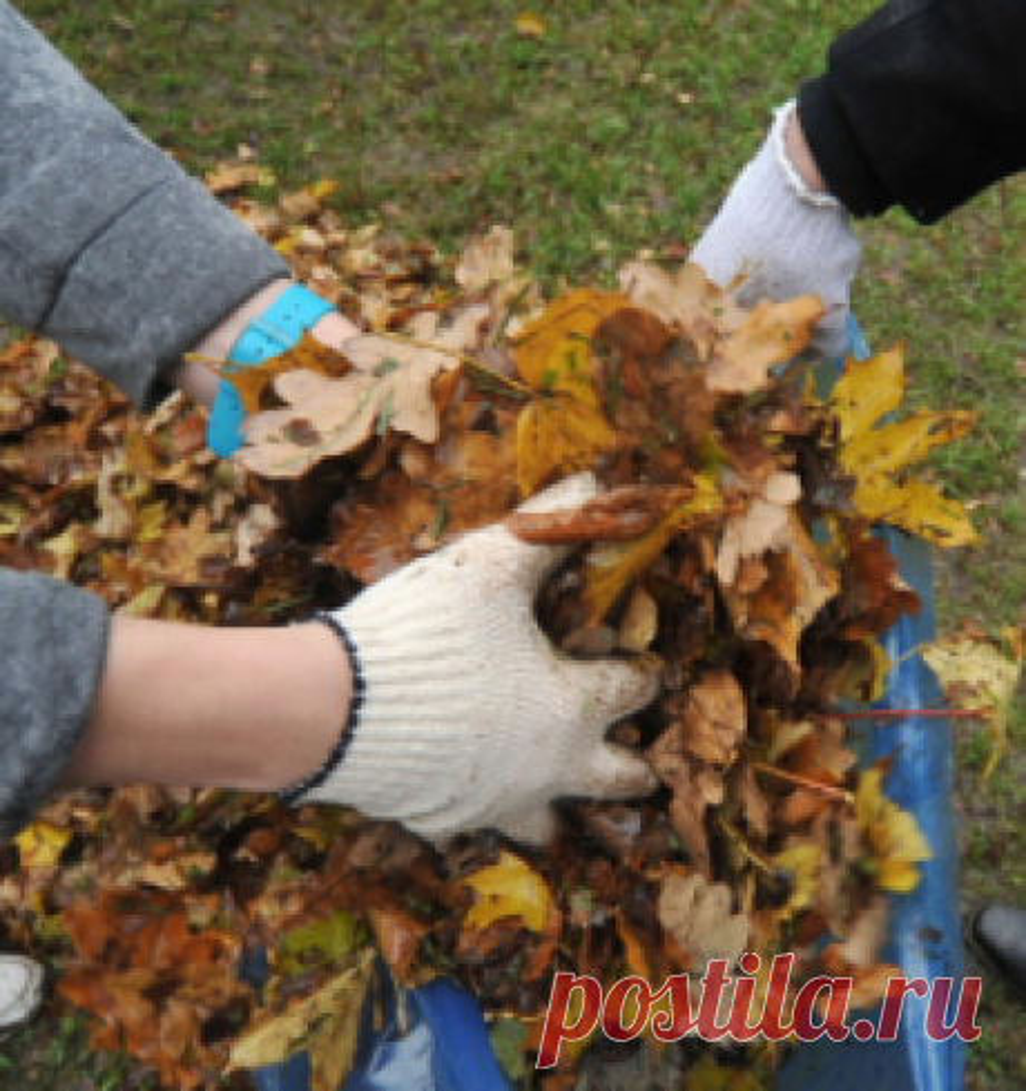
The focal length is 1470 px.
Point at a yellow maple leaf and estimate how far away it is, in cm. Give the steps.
Position in the image: (560, 391)
Opposite edges: (547, 483), (576, 291)
Apparent span = √((576 - 547)² + (483 - 291)²) = 194 px
True span ≈ 7.7 cm
Depth = focal length × true span / apparent span = 1470 × 7.7 / 194 = 58.3 cm
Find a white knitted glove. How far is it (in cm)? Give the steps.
Position in the image: (478, 697)
Opposite edges: (473, 826), (491, 527)
Apparent span = √((491 - 473)² + (826 - 527)²) = 300 px
True span ≈ 11.8 cm
Depth = focal length × true span / apparent span = 1470 × 11.8 / 300 = 57.8 cm
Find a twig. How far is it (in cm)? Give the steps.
Position in the image: (908, 715)
Opposite edges: (817, 715), (989, 715)
Apparent span = 989 - 817 = 172 px
True span ≈ 7.4 cm
Depth = focal length × true span / apparent span = 1470 × 7.4 / 172 = 63.2 cm
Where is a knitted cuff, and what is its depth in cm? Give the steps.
Position in the image: (349, 723)
Opposite edges: (295, 802), (349, 634)
Apparent span = √((349 - 295)² + (802 - 634)²) = 176 px
True span ≈ 6.7 cm
Depth = focal length × true span / apparent span = 1470 × 6.7 / 176 = 56.0 cm
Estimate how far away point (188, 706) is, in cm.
51.7
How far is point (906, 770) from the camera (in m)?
0.692
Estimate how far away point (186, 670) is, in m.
0.518
